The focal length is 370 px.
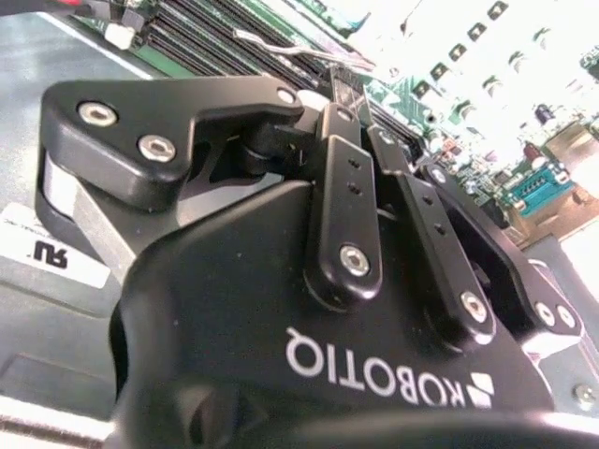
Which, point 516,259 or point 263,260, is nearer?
point 263,260

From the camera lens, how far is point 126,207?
8.1 centimetres

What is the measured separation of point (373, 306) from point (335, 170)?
37mm

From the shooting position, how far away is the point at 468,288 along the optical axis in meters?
0.085

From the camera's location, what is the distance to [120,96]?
86 mm

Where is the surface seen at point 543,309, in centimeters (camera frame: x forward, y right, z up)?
(10.1, 6.8, -2.4)

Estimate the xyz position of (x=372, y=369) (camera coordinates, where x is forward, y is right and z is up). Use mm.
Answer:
(67, 13, -27)

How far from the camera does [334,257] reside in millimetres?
74

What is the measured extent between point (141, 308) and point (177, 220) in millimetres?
28

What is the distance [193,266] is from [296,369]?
25mm

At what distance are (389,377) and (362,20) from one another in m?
0.136

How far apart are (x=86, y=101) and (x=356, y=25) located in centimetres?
11.2

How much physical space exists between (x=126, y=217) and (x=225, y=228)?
0.022m

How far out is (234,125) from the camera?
0.357 ft

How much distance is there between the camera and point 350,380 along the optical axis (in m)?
0.064

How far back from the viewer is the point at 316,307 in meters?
0.072

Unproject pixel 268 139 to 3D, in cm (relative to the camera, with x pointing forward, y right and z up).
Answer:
(12.1, -1.0, 2.6)

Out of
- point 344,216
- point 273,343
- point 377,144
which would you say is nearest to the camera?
point 273,343

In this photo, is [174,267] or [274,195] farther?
[274,195]

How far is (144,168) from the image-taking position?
0.246 ft

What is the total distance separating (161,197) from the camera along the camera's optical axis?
79 millimetres

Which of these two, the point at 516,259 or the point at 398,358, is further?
the point at 516,259

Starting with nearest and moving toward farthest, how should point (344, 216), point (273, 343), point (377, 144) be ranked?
point (273, 343)
point (344, 216)
point (377, 144)
